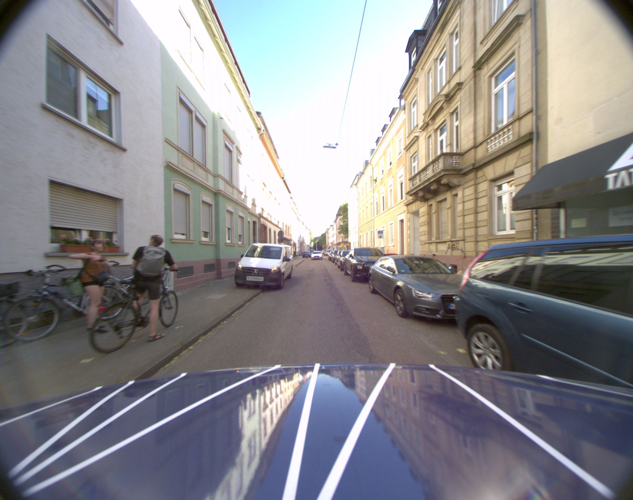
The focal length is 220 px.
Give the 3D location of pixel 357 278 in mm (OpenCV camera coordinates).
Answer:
(1819, 1202, 10210)

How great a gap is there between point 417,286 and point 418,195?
9.25 metres

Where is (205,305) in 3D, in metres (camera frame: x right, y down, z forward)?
(-3.32, 1.56, 6.58)

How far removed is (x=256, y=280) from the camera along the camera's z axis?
8.36 m

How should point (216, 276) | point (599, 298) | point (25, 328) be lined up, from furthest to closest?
point (216, 276) > point (25, 328) > point (599, 298)

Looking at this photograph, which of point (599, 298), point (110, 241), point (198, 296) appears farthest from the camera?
point (198, 296)

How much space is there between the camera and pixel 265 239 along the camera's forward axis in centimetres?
2224

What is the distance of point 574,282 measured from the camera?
6.09ft

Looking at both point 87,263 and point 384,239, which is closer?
point 87,263

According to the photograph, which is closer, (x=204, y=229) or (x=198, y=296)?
(x=198, y=296)

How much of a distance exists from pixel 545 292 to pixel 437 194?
11.1 meters

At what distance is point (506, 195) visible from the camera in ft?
25.8

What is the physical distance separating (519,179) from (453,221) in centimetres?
346

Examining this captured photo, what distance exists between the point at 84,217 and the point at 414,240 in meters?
16.1

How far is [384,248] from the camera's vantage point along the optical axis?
2056 cm

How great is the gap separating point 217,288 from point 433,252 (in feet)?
36.0

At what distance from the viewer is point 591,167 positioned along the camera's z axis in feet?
15.0

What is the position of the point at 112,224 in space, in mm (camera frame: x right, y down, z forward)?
(-5241, -720, 5692)

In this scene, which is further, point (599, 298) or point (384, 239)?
point (384, 239)

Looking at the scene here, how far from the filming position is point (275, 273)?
8783 mm

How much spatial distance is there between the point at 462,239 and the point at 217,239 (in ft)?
37.1

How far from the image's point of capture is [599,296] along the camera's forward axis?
1.66m

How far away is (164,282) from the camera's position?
11.6 ft
